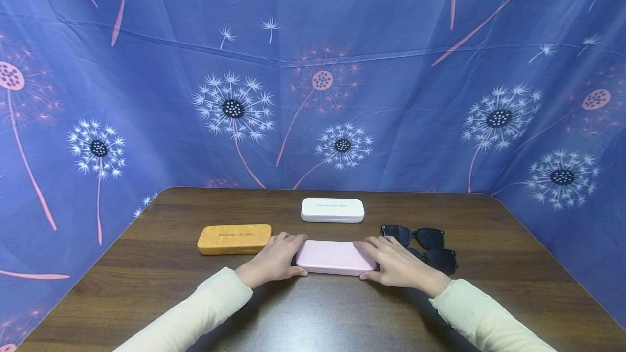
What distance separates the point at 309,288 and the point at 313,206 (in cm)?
21.4

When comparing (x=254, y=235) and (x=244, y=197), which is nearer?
(x=254, y=235)

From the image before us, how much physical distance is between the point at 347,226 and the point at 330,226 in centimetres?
4.4

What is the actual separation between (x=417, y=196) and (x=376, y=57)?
44.6 centimetres

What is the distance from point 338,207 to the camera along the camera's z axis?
58.9 cm

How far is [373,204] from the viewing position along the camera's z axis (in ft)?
2.128

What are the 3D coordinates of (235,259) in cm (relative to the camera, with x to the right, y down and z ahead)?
(-15.7, 20.4, 50.0)

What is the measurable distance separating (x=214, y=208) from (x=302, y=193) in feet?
0.846

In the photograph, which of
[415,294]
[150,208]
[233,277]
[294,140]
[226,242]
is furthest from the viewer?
[150,208]

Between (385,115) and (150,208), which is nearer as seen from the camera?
(385,115)

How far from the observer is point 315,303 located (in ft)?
1.372

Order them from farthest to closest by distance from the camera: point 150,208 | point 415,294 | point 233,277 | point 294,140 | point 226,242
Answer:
point 150,208, point 294,140, point 226,242, point 415,294, point 233,277

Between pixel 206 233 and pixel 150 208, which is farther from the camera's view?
pixel 150 208

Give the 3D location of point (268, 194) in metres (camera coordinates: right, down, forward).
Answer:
(-0.117, 0.061, 0.694)

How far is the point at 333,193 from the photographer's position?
70.0 cm

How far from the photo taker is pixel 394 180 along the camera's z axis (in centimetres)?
66.2

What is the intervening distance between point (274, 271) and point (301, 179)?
33.7 centimetres

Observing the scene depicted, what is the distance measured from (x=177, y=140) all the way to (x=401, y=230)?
1.999 feet

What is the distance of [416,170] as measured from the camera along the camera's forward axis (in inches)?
25.32

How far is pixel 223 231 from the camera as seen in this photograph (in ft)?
1.716

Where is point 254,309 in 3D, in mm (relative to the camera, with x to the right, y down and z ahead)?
(-97, 273, 419)

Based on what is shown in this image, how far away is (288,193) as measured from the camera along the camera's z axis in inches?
27.54

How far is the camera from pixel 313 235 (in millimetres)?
543
